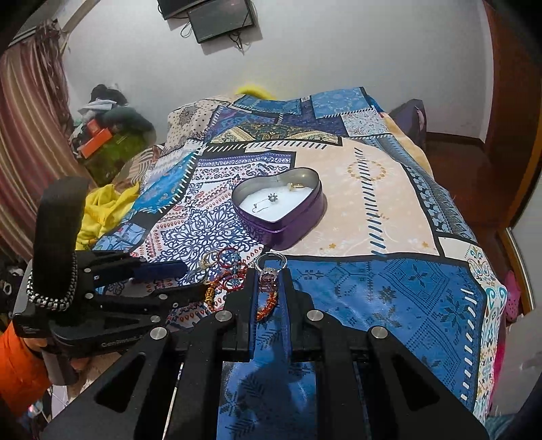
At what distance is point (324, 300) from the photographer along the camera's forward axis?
14.3cm

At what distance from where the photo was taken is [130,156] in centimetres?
140.6

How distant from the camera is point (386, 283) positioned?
5.17 inches

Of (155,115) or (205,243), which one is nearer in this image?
(205,243)

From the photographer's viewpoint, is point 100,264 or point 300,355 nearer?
point 300,355

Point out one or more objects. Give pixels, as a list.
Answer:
- silver stone ring (271, 267)

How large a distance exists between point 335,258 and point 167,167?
566 mm

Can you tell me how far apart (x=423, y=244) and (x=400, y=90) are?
1518 mm

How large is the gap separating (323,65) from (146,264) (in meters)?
1.45

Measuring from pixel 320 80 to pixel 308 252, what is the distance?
1386mm

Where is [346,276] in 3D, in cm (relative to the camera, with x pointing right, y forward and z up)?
(6.3, 14.9, -4.0)

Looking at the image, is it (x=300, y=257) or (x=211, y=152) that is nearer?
(x=300, y=257)

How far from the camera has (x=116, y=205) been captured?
1.668ft

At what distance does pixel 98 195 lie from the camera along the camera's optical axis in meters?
0.58

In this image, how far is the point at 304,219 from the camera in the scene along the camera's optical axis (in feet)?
0.64

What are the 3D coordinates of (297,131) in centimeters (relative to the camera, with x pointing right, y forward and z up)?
(6.0, 35.2, 16.9)

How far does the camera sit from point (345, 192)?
23.1cm

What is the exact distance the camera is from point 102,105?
1.10 meters
